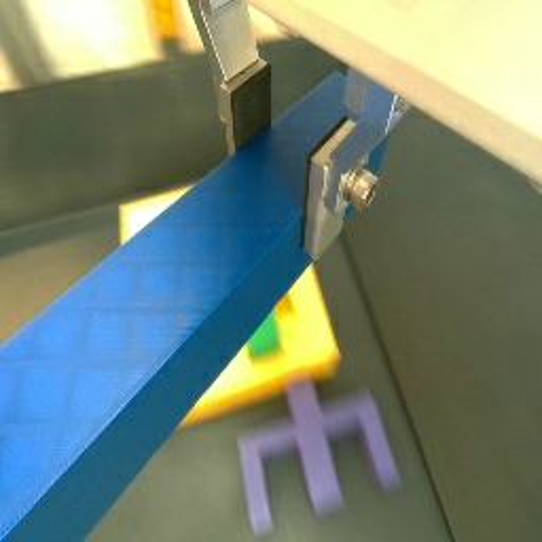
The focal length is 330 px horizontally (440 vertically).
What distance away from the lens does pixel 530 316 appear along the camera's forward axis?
1.033ft

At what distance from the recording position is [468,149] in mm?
382

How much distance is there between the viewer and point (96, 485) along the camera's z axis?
8.9 cm

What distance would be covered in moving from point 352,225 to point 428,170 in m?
0.117

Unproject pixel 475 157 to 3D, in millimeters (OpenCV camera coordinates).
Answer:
(241, -97, 375)

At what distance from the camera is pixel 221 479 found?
14.47 inches

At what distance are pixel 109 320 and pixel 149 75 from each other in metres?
0.432

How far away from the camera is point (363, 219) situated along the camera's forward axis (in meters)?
0.479

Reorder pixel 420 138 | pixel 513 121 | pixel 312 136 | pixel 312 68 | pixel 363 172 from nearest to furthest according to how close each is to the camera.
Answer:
pixel 513 121 < pixel 363 172 < pixel 312 136 < pixel 420 138 < pixel 312 68

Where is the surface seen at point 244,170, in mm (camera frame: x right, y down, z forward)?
(-8, -30, 133)

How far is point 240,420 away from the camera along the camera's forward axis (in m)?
0.394

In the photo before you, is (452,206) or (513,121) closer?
(513,121)

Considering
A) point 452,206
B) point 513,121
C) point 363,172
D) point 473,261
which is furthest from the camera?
point 452,206

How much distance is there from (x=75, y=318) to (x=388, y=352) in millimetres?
392

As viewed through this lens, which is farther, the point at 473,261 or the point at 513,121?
the point at 473,261

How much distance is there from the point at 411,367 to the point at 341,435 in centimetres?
10.4

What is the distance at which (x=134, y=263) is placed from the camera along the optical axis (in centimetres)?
10.8

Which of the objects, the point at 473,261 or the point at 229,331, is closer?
the point at 229,331

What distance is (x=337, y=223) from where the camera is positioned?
12.8 centimetres

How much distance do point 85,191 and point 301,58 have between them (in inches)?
14.42

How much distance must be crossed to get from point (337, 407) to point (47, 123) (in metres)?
0.474

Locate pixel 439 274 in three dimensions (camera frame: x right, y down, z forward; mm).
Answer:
(205, 3, 385)

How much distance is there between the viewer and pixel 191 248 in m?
0.112
